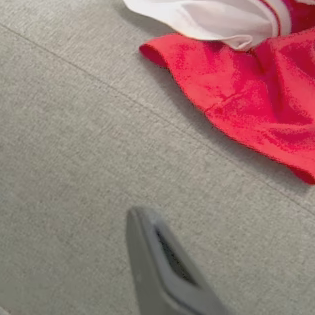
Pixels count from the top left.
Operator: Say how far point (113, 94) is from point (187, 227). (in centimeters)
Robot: Roughly 10.8 cm.
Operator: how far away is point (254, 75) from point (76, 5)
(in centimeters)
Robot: Roughly 14.9 cm.
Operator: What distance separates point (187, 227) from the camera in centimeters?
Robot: Roughly 34.6 cm.
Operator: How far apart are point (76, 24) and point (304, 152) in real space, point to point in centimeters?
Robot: Roughly 18.9 cm.
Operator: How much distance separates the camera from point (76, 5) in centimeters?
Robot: Roughly 41.3 cm.
